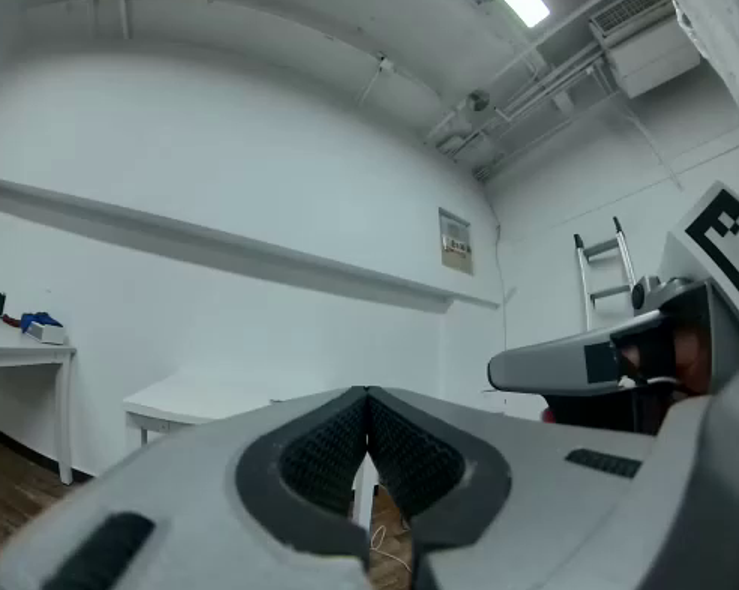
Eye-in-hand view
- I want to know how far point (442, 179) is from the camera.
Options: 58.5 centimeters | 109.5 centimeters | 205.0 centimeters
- 205.0 centimeters
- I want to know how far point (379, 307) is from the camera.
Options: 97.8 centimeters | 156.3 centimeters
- 156.3 centimeters
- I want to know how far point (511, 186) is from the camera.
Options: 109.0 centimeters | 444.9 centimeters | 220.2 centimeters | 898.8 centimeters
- 220.2 centimeters
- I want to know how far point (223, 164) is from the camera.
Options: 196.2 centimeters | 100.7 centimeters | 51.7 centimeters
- 100.7 centimeters
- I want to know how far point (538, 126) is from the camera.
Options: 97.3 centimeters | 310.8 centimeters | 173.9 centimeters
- 173.9 centimeters
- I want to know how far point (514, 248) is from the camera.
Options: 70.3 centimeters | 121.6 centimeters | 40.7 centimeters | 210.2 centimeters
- 210.2 centimeters
